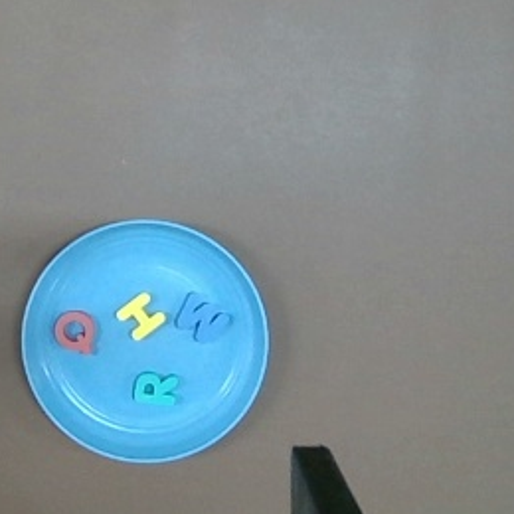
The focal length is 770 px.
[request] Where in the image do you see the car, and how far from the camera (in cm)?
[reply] I can't find the car in this picture.
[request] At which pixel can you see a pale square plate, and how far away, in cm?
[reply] This photo doesn't show any pale square plate.
